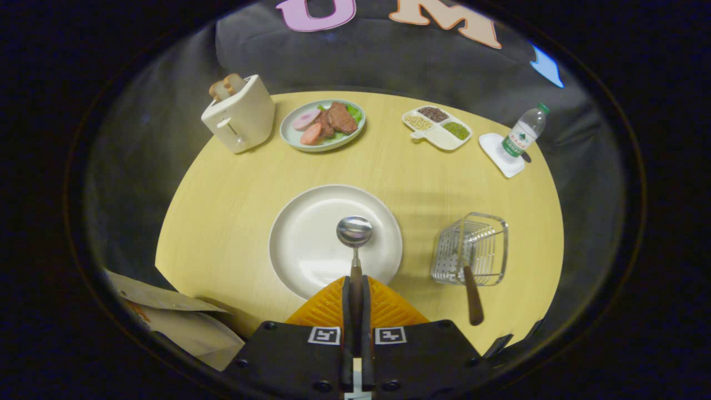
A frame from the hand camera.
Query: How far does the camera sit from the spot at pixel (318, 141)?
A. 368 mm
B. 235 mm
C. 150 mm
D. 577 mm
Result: A. 368 mm
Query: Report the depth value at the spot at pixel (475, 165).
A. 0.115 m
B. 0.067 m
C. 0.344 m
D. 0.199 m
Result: C. 0.344 m
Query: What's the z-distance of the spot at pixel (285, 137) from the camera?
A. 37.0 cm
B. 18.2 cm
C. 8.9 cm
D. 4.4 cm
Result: A. 37.0 cm
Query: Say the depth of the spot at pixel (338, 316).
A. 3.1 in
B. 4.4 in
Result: A. 3.1 in
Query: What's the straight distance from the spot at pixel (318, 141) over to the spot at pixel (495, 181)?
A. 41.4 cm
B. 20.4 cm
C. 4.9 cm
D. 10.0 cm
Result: A. 41.4 cm
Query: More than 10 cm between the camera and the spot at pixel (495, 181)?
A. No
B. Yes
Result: B. Yes
